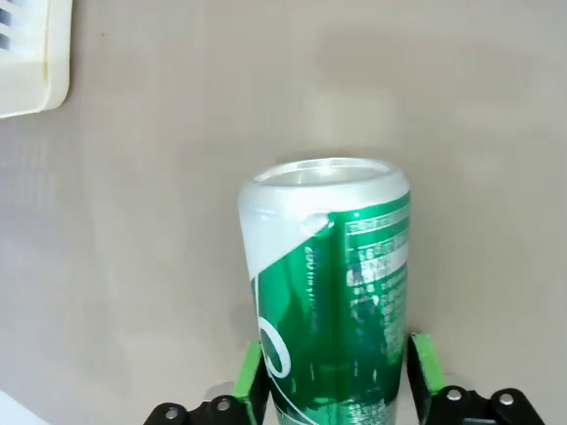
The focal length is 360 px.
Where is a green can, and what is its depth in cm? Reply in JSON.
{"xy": [333, 284], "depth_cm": 9.5}
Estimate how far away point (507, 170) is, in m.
0.111
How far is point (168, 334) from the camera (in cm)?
19.1
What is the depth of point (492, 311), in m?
0.134
